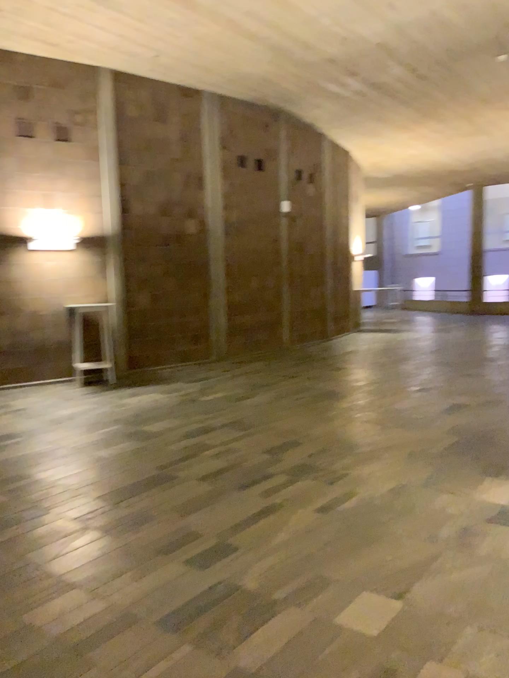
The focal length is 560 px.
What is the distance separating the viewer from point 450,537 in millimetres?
3053

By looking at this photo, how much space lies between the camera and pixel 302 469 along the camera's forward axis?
419 centimetres

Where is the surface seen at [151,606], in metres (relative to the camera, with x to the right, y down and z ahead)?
(-0.45, 1.21, 2.48)

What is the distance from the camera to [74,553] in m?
2.97

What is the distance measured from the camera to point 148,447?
4789 mm

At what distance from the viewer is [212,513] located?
344 cm

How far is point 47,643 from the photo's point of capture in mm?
2246

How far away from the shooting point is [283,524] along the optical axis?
3277 millimetres

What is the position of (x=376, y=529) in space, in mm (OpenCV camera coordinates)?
(693, 1116, 3178)

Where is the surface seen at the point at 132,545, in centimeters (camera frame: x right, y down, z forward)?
(-65, 116, 305)

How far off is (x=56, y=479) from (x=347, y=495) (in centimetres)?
208

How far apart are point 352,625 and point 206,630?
595mm

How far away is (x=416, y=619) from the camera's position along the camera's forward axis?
7.66ft

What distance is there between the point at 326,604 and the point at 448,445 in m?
2.50

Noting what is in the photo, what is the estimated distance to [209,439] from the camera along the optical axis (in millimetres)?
4973
